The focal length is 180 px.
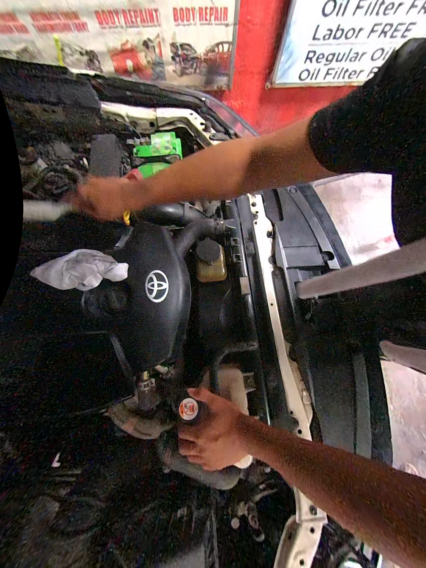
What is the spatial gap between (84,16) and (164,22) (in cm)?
47.6

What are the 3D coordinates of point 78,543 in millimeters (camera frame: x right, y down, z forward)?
(-236, 454, 321)

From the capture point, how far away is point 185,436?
0.348 m

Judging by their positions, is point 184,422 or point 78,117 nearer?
point 184,422

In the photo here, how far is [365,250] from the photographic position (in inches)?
75.98

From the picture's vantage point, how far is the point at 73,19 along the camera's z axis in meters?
1.110

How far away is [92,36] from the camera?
116.4 centimetres

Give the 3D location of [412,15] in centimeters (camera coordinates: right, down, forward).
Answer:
(140.1, -188.9, 128.5)

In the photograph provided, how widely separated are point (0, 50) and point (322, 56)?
2253 millimetres

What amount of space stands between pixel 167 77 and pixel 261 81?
2.464 ft

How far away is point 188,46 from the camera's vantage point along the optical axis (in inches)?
47.50

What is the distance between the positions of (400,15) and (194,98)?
1.874 metres

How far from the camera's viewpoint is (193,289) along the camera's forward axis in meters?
0.505

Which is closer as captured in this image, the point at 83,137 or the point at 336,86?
the point at 83,137

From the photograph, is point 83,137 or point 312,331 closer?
point 312,331

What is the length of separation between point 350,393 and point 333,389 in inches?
1.40

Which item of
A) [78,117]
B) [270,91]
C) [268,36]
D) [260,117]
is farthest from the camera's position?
[260,117]

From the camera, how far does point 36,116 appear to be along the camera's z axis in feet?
2.017

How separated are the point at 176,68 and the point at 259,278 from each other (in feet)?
5.722

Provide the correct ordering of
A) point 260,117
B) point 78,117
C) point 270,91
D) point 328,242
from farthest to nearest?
point 260,117 > point 270,91 > point 78,117 > point 328,242

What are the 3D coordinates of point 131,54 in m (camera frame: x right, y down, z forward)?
(-0.549, -1.548, 1.233)

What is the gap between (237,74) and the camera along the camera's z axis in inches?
54.17

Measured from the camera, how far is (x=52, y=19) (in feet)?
3.667
